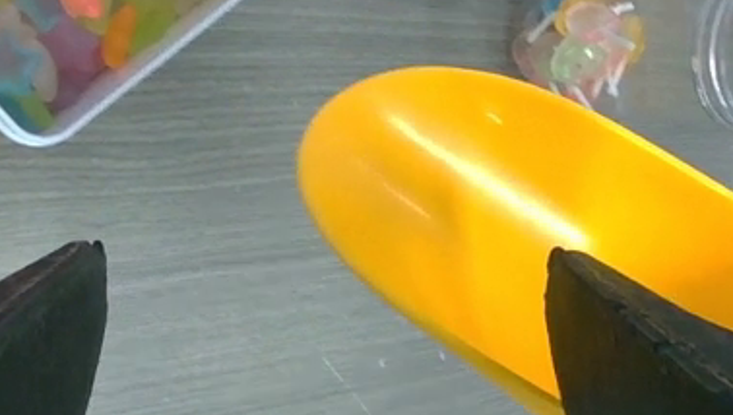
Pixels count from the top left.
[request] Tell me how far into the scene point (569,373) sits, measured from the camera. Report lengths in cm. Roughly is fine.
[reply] 14 cm.
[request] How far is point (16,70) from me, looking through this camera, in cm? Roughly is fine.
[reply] 26 cm.
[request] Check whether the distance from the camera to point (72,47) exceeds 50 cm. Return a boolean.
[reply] False
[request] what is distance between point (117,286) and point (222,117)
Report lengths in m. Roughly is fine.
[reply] 0.08 m.
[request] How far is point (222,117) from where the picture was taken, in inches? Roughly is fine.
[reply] 13 in.
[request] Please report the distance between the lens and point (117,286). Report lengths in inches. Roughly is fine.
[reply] 12 in.
